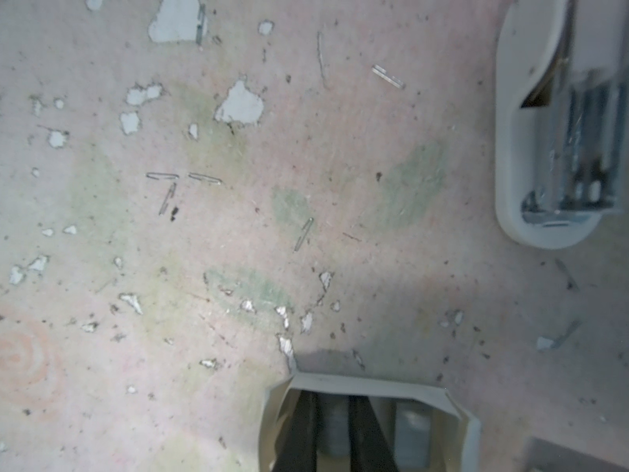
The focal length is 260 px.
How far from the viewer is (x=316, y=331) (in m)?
0.095

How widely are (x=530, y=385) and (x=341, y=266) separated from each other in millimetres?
75

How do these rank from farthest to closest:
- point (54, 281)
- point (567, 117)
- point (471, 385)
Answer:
point (54, 281) → point (471, 385) → point (567, 117)

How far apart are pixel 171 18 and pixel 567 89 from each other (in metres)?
0.123

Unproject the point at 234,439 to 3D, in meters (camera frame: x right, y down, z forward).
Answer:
(-0.031, 0.074, 0.102)

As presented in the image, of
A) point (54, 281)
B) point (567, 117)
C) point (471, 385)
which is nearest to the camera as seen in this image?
point (567, 117)

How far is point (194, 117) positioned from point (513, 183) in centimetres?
10.7

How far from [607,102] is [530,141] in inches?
0.65

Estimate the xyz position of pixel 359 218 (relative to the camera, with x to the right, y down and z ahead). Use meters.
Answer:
(0.016, -0.005, 0.091)

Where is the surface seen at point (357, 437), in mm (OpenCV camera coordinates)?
(12, 52, 71)

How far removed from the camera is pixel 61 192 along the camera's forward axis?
107mm

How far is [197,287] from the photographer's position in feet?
0.332

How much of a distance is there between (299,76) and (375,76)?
25 mm

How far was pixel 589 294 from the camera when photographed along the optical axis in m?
0.081

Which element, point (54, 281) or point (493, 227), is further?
point (54, 281)

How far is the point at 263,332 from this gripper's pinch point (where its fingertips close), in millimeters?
31

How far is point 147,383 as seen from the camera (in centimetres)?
10.6

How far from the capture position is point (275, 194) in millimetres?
95

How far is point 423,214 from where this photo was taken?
0.088 meters

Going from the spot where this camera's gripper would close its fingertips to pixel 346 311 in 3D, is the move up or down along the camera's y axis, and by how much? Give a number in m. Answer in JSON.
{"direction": "up", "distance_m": 0.029}

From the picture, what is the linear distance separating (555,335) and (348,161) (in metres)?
0.088

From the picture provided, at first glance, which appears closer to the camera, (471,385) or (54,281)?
(471,385)

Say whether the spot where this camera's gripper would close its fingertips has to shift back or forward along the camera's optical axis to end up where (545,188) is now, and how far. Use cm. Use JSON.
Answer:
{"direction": "back", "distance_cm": 2.2}

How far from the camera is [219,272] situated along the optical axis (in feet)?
0.326

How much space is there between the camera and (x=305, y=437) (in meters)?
0.065

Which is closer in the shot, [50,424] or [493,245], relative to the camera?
[493,245]

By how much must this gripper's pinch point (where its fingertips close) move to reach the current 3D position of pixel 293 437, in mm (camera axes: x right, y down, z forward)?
(-10, -8, -28)
